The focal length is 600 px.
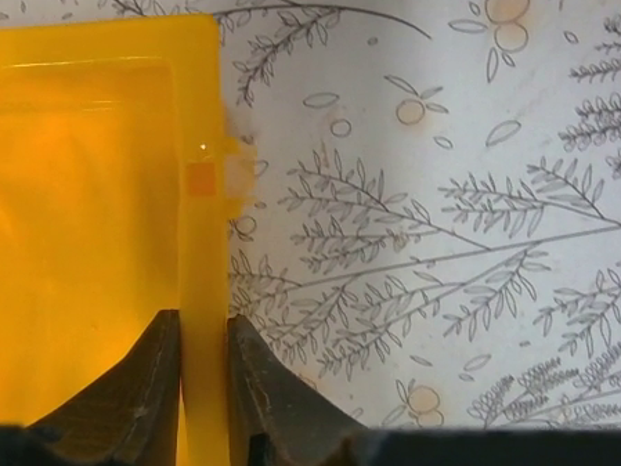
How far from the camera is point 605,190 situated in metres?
0.21

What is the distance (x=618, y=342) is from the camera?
0.21 m

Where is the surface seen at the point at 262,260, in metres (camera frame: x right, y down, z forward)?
(-0.018, 0.010, 0.209)

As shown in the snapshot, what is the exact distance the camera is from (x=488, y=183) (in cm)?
20.7

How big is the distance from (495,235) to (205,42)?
0.12 meters

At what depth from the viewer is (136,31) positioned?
126mm

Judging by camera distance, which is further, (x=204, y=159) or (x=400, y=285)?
(x=400, y=285)

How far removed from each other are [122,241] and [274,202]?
5.6 centimetres

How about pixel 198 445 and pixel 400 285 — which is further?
pixel 400 285

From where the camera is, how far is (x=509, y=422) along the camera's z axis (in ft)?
0.71

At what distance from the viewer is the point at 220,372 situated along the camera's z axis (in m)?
0.13

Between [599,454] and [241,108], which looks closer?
[599,454]

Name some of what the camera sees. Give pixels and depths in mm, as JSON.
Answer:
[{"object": "bin", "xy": [73, 47], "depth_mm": 126}]

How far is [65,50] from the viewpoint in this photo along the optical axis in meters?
0.13

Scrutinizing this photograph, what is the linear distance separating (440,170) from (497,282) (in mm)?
42

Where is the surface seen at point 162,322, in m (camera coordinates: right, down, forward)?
(-0.034, 0.020, 0.131)

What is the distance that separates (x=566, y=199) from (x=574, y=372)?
2.27 inches

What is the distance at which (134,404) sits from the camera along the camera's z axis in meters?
0.08
